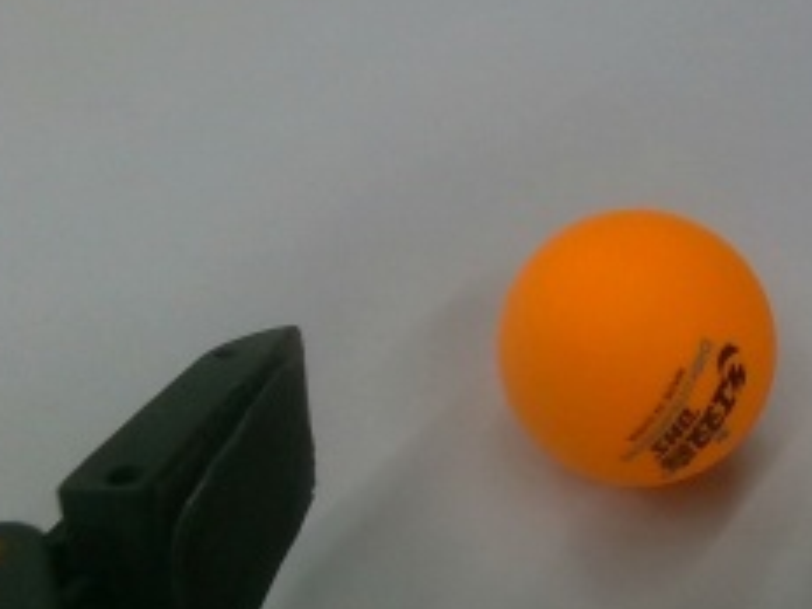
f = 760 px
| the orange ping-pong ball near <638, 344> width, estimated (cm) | 3.7 |
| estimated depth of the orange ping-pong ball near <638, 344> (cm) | 9.4 |
